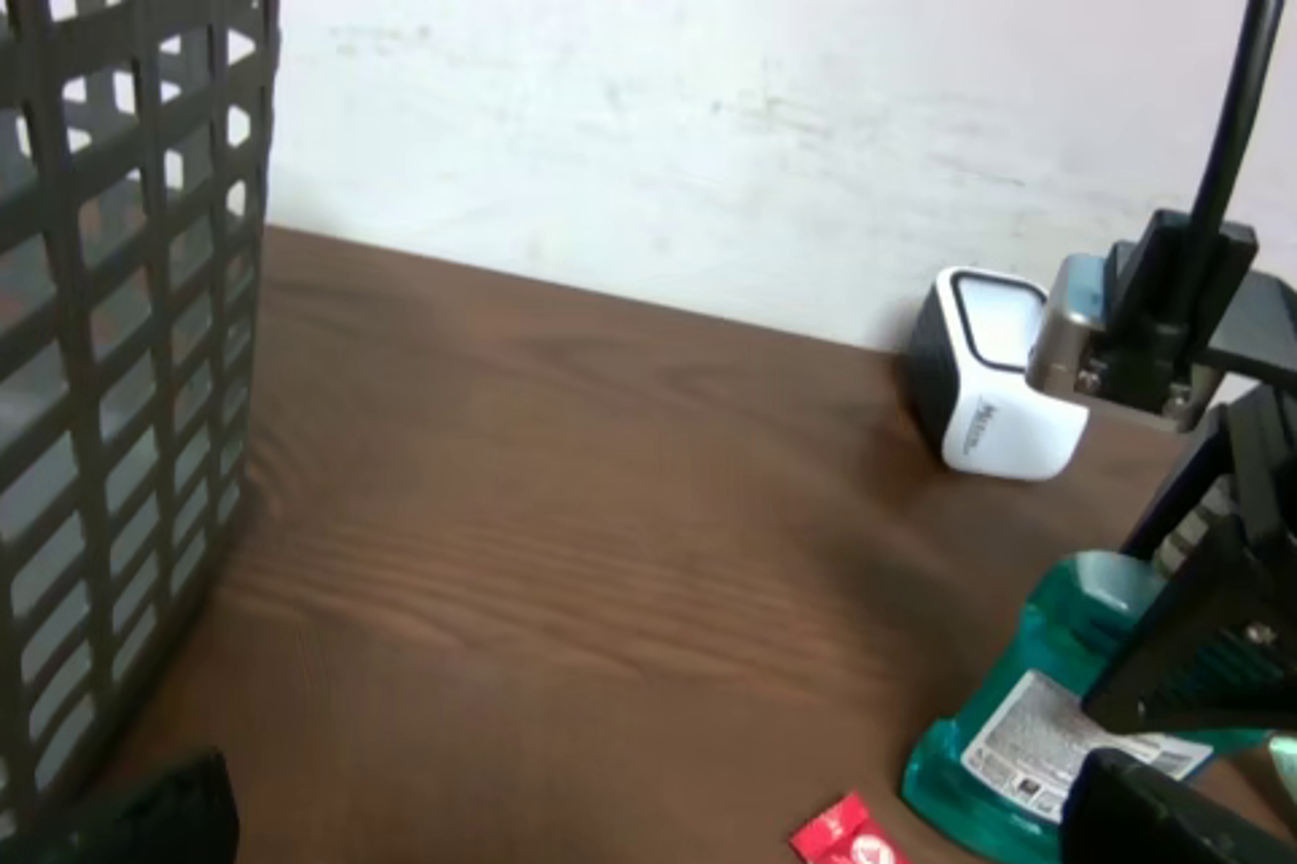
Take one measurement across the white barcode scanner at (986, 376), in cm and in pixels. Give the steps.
True size: about 14.1 cm
Edge pixels: (949, 269), (1022, 477)
Size in pixels = sqrt((1022 - 949)^2 + (477 - 269)^2) = 220 px
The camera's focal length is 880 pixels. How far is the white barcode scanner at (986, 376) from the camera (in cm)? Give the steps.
Distance from the camera = focal length * true size / size in pixels = 880 * 14.1 / 220 = 56.4 cm
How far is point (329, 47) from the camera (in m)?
0.543
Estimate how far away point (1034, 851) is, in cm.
31.4
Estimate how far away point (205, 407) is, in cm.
26.2
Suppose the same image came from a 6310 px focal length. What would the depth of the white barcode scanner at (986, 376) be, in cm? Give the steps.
Distance from the camera = focal length * true size / size in pixels = 6310 * 14.1 / 220 = 404.4 cm
